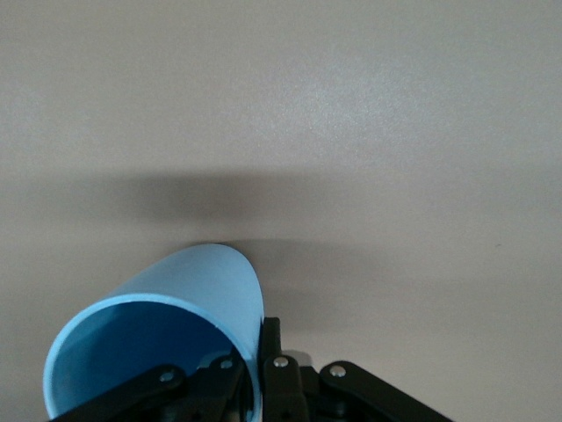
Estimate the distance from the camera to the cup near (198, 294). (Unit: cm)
In camera coordinates, the cup near (198, 294) has a depth of 12.3 cm.
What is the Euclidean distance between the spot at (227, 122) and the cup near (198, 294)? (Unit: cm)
The segment joining the spot at (227, 122) and the cup near (198, 294) has a length of 11.1 cm.
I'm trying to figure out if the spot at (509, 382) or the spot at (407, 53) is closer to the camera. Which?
Between the spot at (509, 382) and the spot at (407, 53), the lens is nearest to the spot at (407, 53).
